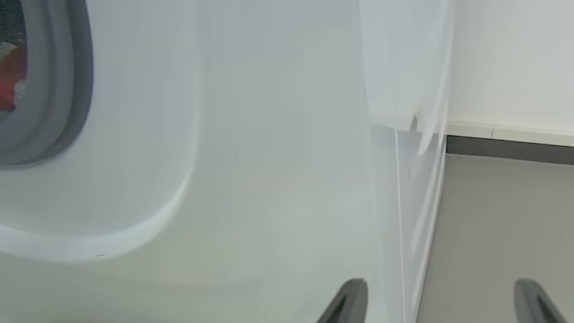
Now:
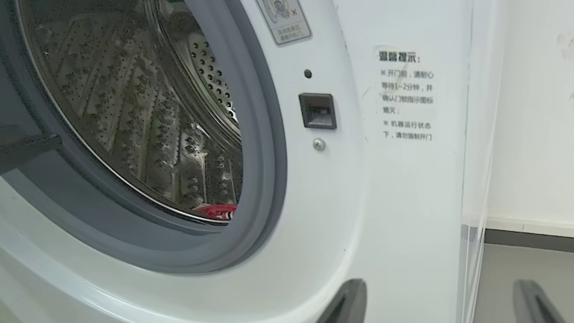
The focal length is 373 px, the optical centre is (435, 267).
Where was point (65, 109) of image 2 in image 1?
out of view
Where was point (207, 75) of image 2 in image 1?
out of view
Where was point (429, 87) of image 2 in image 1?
out of view
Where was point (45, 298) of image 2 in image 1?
out of view
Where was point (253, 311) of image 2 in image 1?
[114, 216]
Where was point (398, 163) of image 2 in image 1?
out of view
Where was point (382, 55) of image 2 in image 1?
out of view
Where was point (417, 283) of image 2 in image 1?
[308, 151]
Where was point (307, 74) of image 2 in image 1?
out of view
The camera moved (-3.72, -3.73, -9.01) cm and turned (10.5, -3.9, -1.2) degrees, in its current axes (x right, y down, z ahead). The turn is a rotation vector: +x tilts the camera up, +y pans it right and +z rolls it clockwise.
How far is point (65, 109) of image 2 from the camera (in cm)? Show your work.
In image 1: out of view, so can't triangulate
Estimated depth ~ 39.8 cm
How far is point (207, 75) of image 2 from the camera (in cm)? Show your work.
In image 1: out of view, so can't triangulate
Estimated depth ~ 65.8 cm
